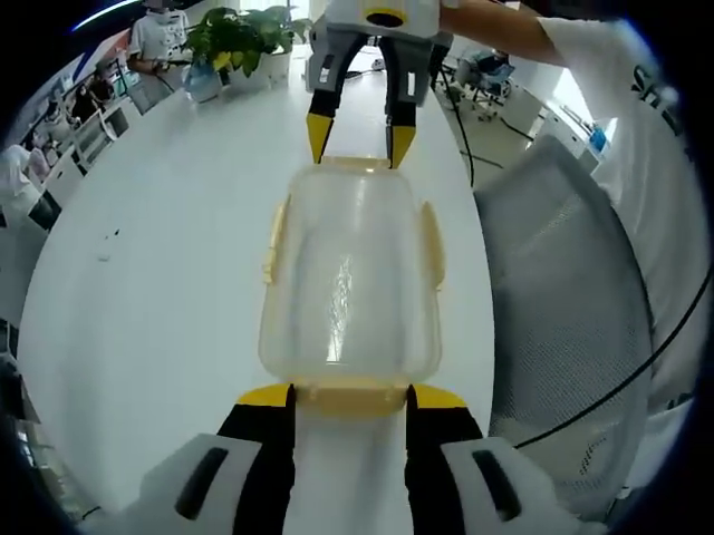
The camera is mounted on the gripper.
the white table @ x=157, y=301 z distance from camera (cm): 21.0
the spot at x=495, y=190 z distance from camera (cm): 30.3
the spot at x=534, y=221 z distance from camera (cm): 24.1
the spot at x=476, y=124 z distance from camera (cm): 214.8
the spot at x=450, y=193 z distance from camera (cm): 32.4
the spot at x=393, y=437 z distance from camera (cm): 17.6
